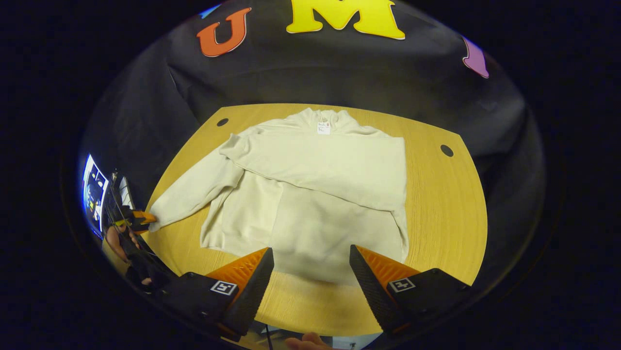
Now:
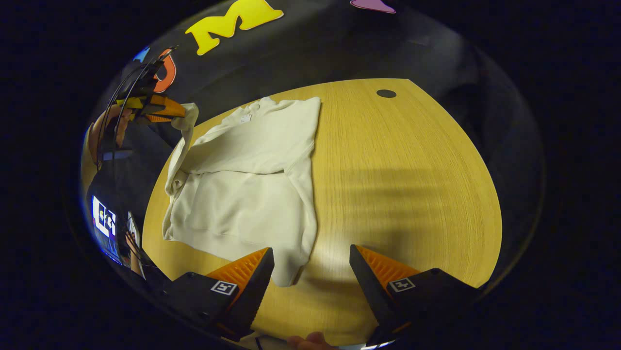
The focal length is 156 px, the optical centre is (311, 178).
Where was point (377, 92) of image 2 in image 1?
[441, 147]
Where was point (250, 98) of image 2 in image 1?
[323, 101]
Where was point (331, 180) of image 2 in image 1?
[415, 224]
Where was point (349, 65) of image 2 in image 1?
[425, 109]
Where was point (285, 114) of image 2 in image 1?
[375, 145]
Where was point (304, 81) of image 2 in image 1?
[383, 107]
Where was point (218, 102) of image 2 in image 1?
[281, 91]
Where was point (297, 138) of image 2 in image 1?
[395, 180]
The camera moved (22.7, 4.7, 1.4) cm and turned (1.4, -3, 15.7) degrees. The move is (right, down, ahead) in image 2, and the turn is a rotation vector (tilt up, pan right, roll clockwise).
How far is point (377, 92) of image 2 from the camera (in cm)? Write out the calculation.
Match in image 1: (441, 147)
Lens distortion: too large to triangulate
Estimated depth ≈ 35.2 cm
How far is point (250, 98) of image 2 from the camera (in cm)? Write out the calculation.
Match in image 1: (323, 101)
Lens distortion: too large to triangulate
Estimated depth ≈ 52.9 cm
